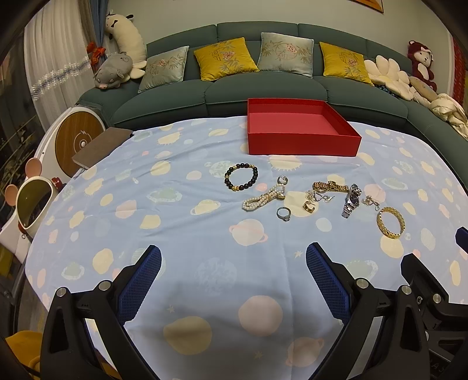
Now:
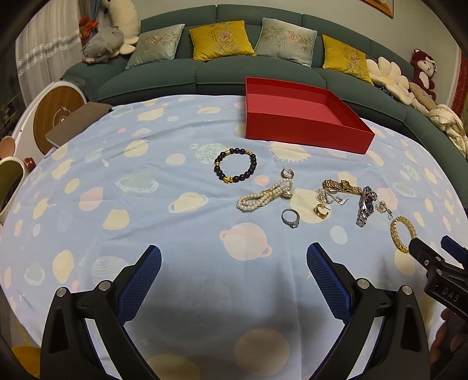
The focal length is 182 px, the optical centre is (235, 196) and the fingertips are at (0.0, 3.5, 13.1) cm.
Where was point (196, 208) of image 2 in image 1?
[211, 211]
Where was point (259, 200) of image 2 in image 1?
[259, 202]
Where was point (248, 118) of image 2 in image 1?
[249, 139]
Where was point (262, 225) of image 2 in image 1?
[261, 220]
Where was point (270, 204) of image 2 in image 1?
[267, 205]
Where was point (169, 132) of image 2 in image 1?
[187, 153]
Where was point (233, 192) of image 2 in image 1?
[239, 197]
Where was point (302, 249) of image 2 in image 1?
[292, 237]
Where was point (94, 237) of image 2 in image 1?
[131, 236]
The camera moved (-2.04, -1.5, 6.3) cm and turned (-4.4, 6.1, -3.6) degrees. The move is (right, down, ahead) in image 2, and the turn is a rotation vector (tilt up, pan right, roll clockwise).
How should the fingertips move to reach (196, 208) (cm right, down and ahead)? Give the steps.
Same point in image 1: (211, 211)
Lens distortion: small
Without the rotation = (211, 211) rotated by (4.4, -6.1, 3.6) degrees = (191, 195)
Disparity in y = 195 - 208 = -13 px
Pixels from centre = 195 - 196 = -1 px
Depth = (focal length * move down - pixels from centre * move ahead) / disparity = (182 * (-1.5) - (-1) * 6.3) / (-13) = (-273 - (-6.3)) / (-13) = -266.7 / (-13) = 20.5 cm
Right of the camera = (x - centre x) * depth / focal length = (196 - 235) * 20.5 / 182 = -4.4 cm
Down from the camera = (y - centre y) * depth / focal length = (208 - 196) * 20.5 / 182 = 1.4 cm
From the fingertips = (right, down, depth) - fingertips = (-4.4, 1.4, 20.5) - (0.0, 3.5, 13.1) = (-4.4, -2.1, 7.4) cm
Between the fingers? no
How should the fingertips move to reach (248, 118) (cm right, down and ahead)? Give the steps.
Same point in image 1: (249, 139)
Lens distortion: small
Without the rotation = (249, 139) rotated by (4.4, -6.1, 3.6) degrees = (234, 124)
Disparity in x = 234 - 248 = -14 px
Pixels from centre = 234 - 235 = -1 px
Depth = (focal length * move right - pixels from centre * move ahead) / disparity = (182 * (-2.04) - (-1) * 6.3) / (-14) = (-371.28 - (-6.3)) / (-14) = -364.98 / (-14) = 26.1 cm
Right of the camera: about 2.0 cm
Down from the camera: about -12.0 cm
From the fingertips = (right, down, depth) - fingertips = (2.0, -12.0, 26.1) - (0.0, 3.5, 13.1) = (2.0, -15.5, 13.0) cm
Between the fingers? no
